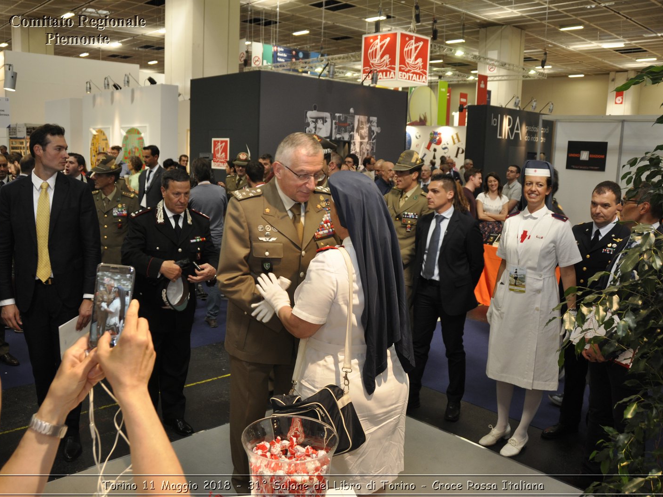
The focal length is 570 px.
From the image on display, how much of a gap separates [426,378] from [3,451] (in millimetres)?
3081

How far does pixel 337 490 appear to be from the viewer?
1.51m

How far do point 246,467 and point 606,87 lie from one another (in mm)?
25707

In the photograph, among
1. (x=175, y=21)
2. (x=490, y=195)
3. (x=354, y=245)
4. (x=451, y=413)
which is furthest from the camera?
(x=175, y=21)

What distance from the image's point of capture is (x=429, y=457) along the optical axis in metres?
2.71

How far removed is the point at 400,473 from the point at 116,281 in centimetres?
162

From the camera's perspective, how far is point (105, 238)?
5202 mm

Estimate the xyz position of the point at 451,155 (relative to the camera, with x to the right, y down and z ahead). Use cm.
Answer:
(315, -242, 1486)

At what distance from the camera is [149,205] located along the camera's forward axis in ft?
22.4

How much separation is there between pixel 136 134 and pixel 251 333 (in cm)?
1040

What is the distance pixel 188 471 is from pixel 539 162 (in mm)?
2595

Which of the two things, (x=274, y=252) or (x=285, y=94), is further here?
(x=285, y=94)

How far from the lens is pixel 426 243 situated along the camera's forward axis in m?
3.93

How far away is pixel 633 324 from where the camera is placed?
5.47 feet

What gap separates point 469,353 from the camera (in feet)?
17.7

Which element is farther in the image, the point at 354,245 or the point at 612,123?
the point at 612,123

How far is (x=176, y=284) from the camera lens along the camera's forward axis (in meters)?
3.29

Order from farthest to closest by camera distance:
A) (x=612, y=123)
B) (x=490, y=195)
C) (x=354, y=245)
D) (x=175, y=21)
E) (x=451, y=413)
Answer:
(x=175, y=21), (x=490, y=195), (x=612, y=123), (x=451, y=413), (x=354, y=245)

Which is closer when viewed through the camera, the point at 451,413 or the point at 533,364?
the point at 533,364

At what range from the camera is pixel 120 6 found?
14.6 meters

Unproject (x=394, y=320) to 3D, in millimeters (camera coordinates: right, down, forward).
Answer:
(227, 257, 2037)

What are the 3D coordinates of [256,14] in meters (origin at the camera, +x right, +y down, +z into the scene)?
(-2.12, -6.62, 15.97)

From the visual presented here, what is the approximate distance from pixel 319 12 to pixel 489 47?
5.18 m
